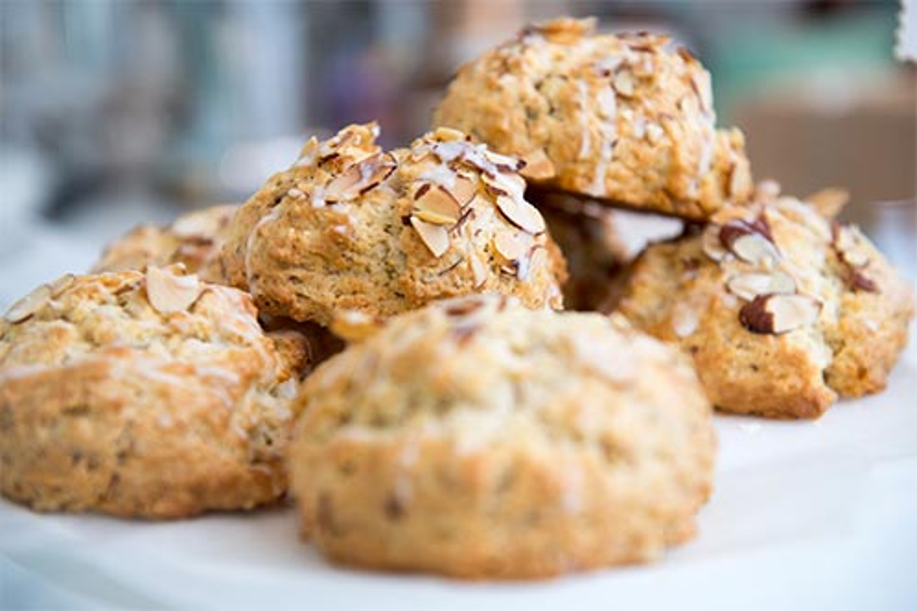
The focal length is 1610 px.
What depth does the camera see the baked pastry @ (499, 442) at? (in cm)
29.2 centimeters
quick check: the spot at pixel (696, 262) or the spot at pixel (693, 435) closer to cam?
The spot at pixel (693, 435)
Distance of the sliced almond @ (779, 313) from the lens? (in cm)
39.3 centimeters
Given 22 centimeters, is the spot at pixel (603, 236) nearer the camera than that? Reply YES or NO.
NO
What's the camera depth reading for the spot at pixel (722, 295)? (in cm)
40.3 centimeters
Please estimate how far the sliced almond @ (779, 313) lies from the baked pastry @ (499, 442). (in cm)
12.6 centimeters
